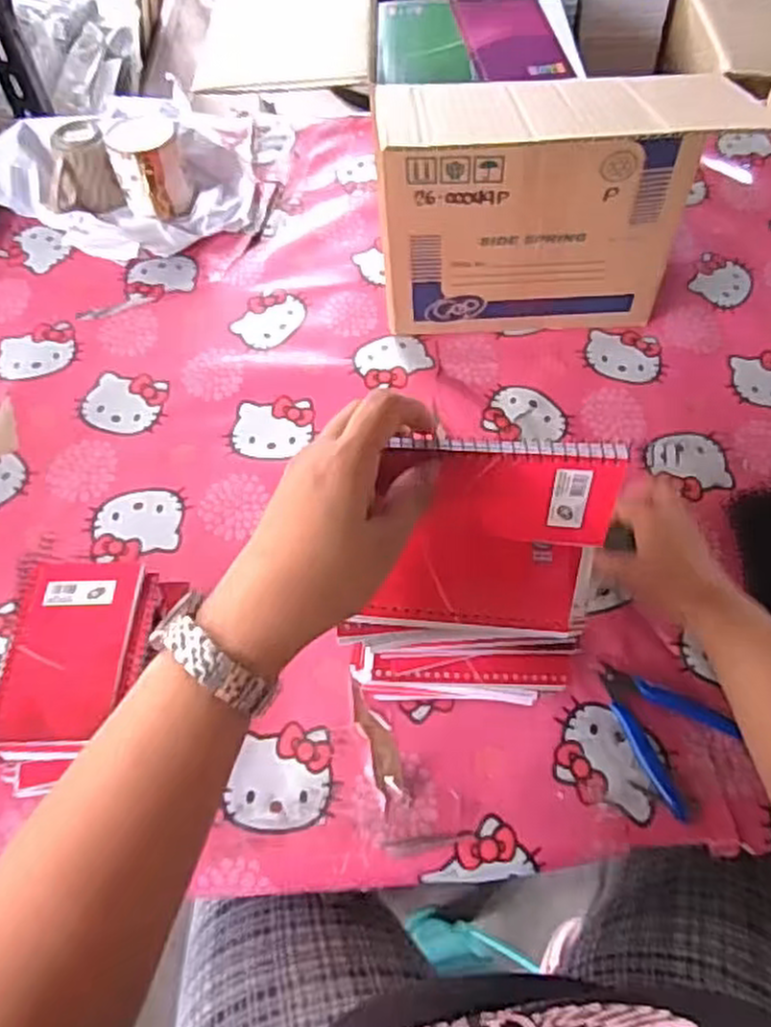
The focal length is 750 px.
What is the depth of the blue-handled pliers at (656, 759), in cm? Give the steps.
Opposite edges: (607, 667), (688, 821)
True size parallel to the image plane ≈ 13.5 cm
Apparent size = sqrt((688 - 607)^2 + (821 - 667)^2) = 174 px
Distance from the camera = focal length * true size / apparent size = 750 * 13.5 / 174 = 58.2 cm
